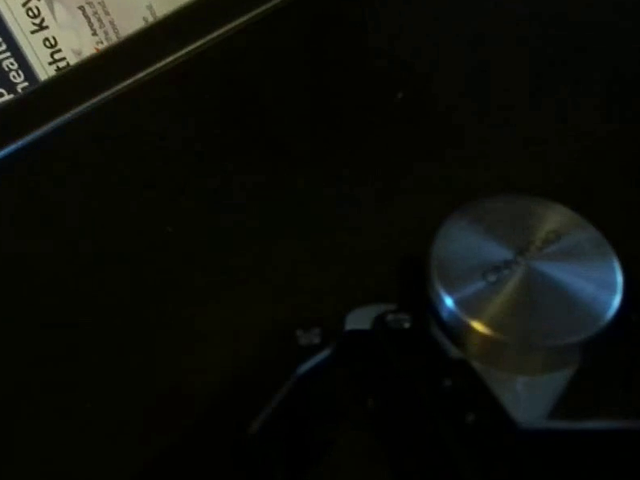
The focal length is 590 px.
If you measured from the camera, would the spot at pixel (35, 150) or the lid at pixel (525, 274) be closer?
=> lid at pixel (525, 274)
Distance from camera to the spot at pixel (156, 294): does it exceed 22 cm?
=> Yes.
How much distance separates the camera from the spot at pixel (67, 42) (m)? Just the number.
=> 0.288
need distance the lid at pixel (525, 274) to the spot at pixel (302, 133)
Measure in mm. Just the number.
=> 147
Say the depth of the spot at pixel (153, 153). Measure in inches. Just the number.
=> 10.0
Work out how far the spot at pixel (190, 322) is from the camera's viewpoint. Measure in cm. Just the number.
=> 28.3
